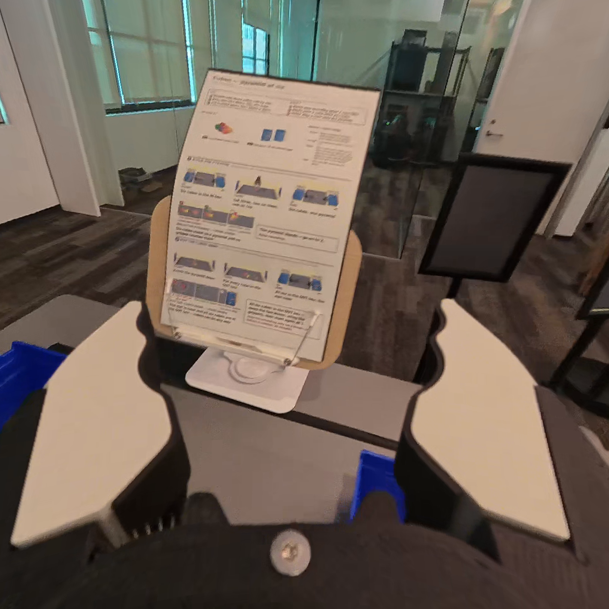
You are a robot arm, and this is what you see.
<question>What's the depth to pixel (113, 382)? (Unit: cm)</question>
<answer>8.4 cm.</answer>
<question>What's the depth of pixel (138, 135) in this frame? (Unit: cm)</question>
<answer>407.1 cm.</answer>
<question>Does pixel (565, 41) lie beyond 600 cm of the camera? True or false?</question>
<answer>False.</answer>
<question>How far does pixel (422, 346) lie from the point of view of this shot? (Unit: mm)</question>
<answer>1985 mm.</answer>
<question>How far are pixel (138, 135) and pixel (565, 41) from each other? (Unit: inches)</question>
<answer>168.4 in.</answer>
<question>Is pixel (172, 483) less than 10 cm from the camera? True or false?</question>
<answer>True.</answer>
